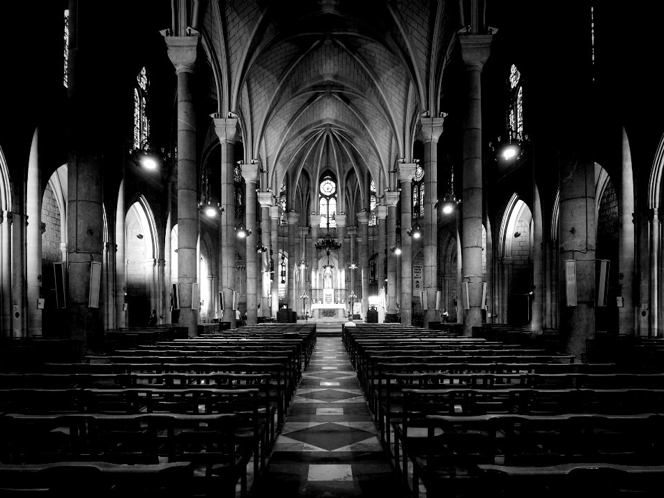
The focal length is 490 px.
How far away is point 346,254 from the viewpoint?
2036 inches

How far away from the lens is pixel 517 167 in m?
24.1

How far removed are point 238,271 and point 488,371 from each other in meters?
35.9

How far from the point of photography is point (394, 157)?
3565cm

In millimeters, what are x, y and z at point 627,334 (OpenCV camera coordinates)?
(8926, 2589, 14884)

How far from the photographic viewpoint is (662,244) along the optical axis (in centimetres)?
1523

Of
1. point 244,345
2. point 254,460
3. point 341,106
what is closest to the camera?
point 254,460

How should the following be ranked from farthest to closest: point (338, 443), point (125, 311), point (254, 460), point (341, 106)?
1. point (341, 106)
2. point (125, 311)
3. point (338, 443)
4. point (254, 460)

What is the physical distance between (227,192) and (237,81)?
5179mm

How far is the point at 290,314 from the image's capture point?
31486mm

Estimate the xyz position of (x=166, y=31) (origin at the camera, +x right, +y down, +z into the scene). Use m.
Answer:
(-5.75, -7.53, 17.08)

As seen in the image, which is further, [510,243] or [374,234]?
[374,234]

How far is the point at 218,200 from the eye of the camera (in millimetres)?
37069

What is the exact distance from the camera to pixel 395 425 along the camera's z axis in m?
5.04

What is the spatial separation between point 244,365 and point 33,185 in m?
14.7

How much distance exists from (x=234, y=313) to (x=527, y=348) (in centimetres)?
1517

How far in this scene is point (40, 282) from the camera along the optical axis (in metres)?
17.1

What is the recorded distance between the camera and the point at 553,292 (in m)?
20.5

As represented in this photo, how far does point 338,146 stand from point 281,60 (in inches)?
721

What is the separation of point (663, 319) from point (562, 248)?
6.93 meters

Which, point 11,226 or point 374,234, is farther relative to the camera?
point 374,234

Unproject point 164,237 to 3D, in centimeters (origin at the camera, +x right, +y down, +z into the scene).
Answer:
(-932, -62, 2737)

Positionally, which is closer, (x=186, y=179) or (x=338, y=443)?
(x=338, y=443)
